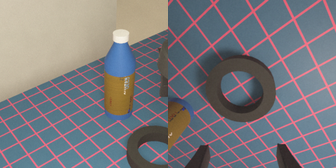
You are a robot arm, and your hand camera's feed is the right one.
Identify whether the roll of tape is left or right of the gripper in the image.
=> Confirmed: left.
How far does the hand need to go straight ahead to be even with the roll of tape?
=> Still 12.3cm.
